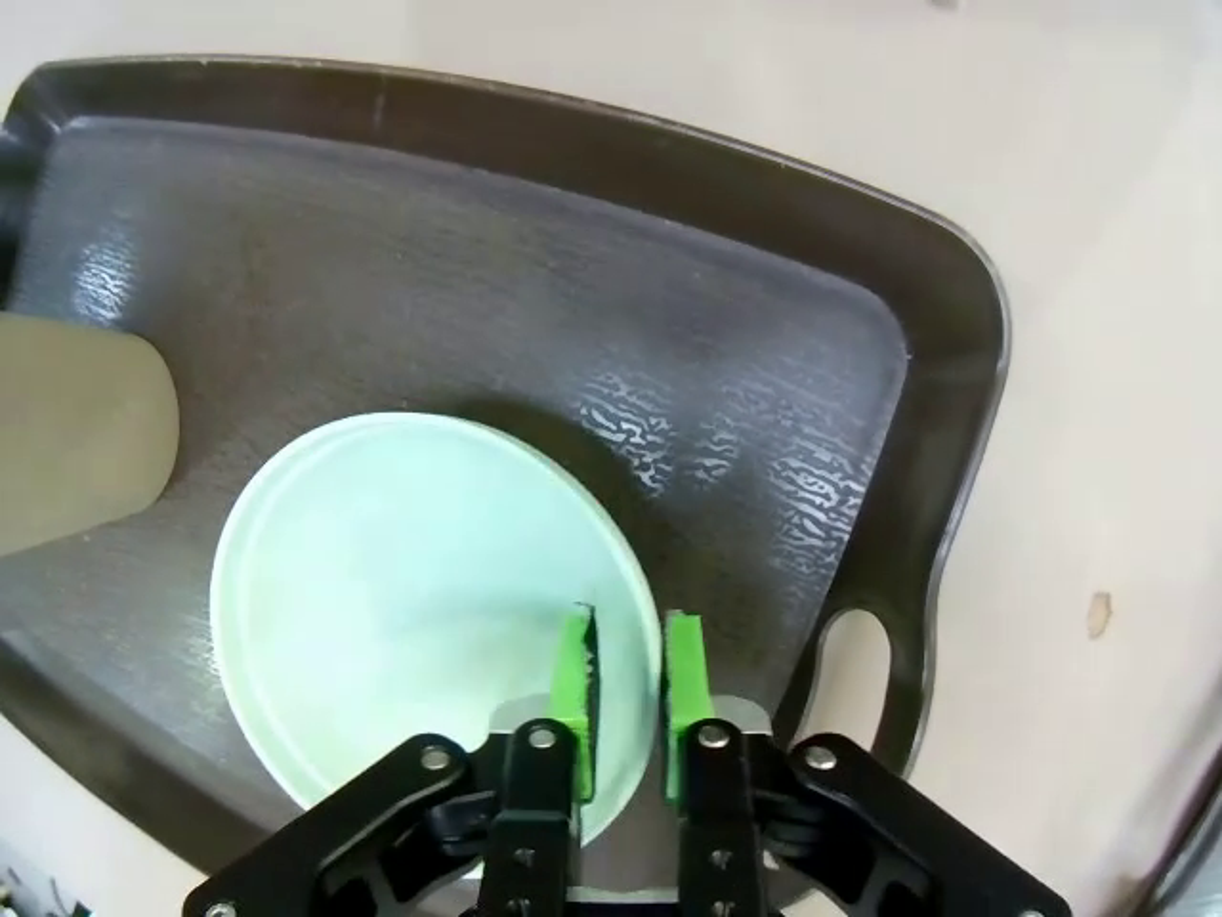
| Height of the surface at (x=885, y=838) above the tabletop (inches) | 4.3 |
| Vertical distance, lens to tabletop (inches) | 7.6 |
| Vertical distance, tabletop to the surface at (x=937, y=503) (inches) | 0.9 |
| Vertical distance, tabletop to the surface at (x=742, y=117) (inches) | 0.0 |
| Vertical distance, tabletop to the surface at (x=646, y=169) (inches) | 0.6 |
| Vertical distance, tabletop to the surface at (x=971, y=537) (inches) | 0.0 |
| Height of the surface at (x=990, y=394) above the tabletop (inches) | 1.1 |
